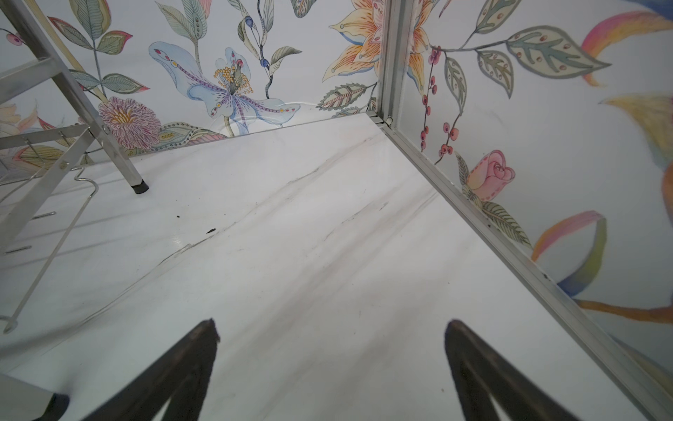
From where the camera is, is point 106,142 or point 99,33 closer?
point 106,142

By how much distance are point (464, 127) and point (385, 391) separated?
0.306m

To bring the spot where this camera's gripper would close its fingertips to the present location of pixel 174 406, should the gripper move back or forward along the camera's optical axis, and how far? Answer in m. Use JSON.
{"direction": "back", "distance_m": 0.017}

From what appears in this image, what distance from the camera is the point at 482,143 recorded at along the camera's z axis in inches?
11.67

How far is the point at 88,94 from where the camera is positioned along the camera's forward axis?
36.8cm

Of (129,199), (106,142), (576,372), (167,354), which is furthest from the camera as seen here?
(129,199)

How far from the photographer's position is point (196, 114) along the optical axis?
426 millimetres

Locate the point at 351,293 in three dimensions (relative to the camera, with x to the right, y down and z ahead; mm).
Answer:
(20, 75, 201)

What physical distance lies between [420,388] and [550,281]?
200 millimetres

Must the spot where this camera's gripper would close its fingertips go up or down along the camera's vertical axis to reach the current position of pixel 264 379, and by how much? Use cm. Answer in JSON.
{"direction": "down", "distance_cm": 6.5}

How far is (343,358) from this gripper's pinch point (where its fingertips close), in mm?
92

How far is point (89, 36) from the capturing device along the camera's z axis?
1.093ft

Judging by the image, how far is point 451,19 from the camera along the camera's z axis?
305 millimetres

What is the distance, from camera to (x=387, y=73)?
436 mm

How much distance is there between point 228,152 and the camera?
1.227 feet

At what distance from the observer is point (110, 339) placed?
7.29 inches

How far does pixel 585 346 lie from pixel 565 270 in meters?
0.092

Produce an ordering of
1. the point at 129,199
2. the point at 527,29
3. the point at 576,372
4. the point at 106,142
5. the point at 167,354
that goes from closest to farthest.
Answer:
1. the point at 167,354
2. the point at 576,372
3. the point at 527,29
4. the point at 106,142
5. the point at 129,199

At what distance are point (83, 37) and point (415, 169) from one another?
49.7 centimetres

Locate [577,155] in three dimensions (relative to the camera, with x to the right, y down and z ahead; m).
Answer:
(0.218, -0.035, 0.205)

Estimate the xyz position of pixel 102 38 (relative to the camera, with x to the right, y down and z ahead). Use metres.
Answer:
(-0.325, -0.217, 0.337)

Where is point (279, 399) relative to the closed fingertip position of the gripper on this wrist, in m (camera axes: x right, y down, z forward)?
(-0.031, 0.072, 0.059)

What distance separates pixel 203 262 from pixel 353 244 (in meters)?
0.149

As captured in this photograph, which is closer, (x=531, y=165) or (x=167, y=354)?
(x=167, y=354)

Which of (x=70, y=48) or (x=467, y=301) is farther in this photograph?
(x=70, y=48)

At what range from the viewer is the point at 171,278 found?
0.221 meters

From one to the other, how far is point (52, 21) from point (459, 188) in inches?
23.89
